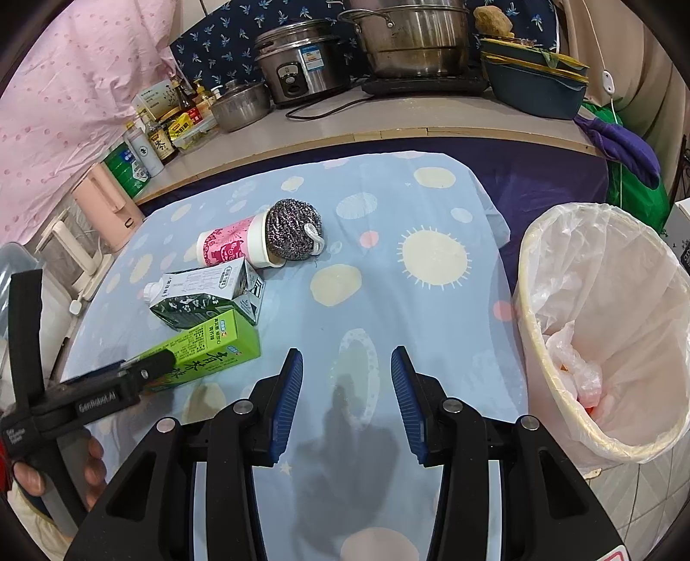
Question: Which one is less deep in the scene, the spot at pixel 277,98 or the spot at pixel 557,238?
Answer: The spot at pixel 557,238.

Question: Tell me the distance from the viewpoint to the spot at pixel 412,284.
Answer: Around 21.6 centimeters.

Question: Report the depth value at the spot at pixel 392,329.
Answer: Around 19.7 centimeters.

